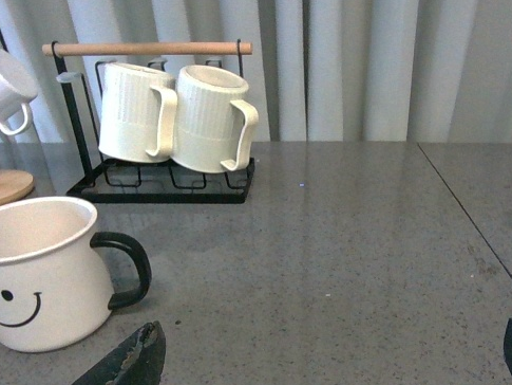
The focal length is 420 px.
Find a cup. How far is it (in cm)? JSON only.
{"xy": [38, 273], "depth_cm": 27.1}
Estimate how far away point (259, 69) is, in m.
0.683
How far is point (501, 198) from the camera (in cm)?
52.8
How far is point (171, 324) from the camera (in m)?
0.332
